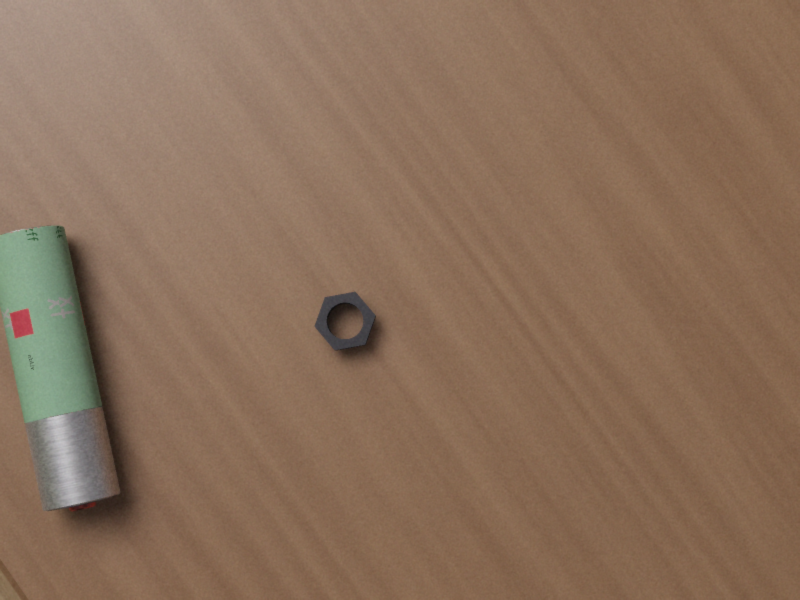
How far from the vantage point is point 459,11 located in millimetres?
392

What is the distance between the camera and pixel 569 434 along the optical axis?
38.7 centimetres

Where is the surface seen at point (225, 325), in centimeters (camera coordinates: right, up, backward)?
(-4.2, -0.6, -38.9)

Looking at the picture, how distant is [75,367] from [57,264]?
2.4 cm

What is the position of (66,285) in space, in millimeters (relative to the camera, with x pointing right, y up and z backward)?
(-78, 3, -376)

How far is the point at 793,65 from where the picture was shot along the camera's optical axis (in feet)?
1.283

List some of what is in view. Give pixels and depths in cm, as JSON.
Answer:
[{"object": "battery", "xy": [54, 370], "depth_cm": 37.1}]

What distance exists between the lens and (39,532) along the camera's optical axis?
1.269 feet

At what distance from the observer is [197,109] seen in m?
0.391

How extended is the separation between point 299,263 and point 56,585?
0.097m

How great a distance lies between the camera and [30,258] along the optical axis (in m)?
0.372

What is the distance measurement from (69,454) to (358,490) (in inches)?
2.71

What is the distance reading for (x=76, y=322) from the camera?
376mm

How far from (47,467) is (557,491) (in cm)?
12.0

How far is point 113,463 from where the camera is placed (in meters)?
0.378
